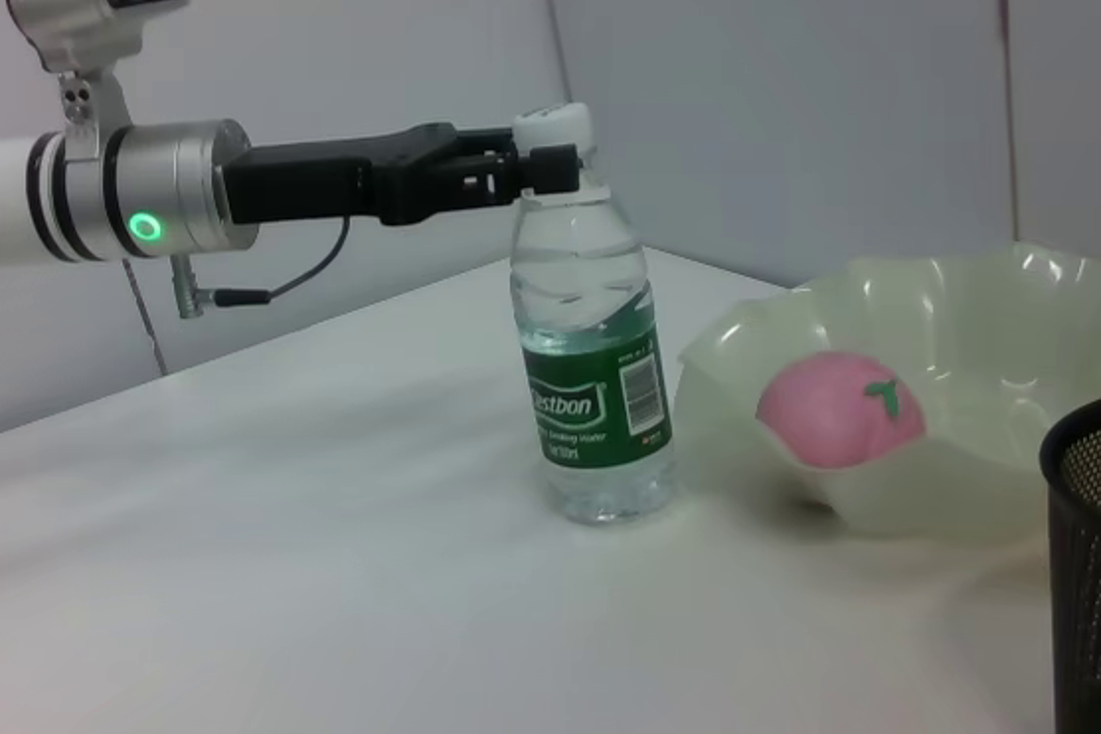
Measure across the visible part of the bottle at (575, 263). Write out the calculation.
Physical size: about 18.2 cm
Endpoints: (545, 109), (625, 518)
Size in pixels = sqrt((625 - 545)^2 + (518 - 109)^2) = 417 px
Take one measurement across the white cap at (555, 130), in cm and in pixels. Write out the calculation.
Physical size: about 3.1 cm
Endpoints: (514, 130), (592, 130)
Size in pixels = 592 - 514 = 78 px
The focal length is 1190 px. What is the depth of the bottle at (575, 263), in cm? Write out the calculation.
Distance from the camera = focal length * physical size / size in pixels = 1190 * 18.2 / 417 = 51.9 cm
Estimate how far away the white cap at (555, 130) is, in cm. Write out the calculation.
Distance from the camera = focal length * physical size / size in pixels = 1190 * 3.1 / 78 = 47.3 cm
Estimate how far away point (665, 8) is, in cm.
78.2
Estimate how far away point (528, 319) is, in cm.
51.5
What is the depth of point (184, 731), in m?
0.47
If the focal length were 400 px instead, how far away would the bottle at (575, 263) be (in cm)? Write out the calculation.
Distance from the camera = focal length * physical size / size in pixels = 400 * 18.2 / 417 = 17.5 cm
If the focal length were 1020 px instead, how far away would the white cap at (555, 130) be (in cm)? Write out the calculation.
Distance from the camera = focal length * physical size / size in pixels = 1020 * 3.1 / 78 = 40.5 cm
